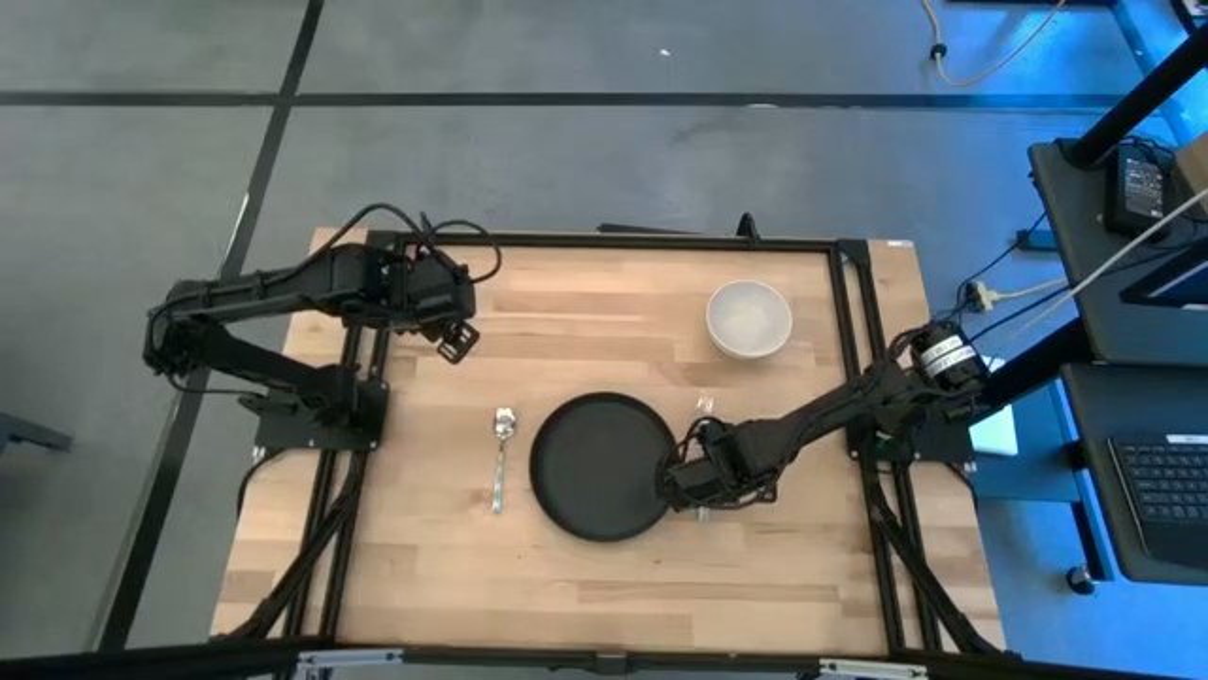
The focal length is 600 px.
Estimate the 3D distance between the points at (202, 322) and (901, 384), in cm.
76.7
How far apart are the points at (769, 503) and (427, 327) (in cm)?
56.5
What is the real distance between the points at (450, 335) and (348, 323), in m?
0.141
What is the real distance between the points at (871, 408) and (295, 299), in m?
0.645
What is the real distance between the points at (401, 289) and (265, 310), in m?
0.147
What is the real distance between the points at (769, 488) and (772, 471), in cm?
18.2
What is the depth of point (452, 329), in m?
0.805
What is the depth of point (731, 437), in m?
0.766
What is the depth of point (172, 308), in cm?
64.1
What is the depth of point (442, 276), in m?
0.679
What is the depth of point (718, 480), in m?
0.789
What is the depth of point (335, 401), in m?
0.896
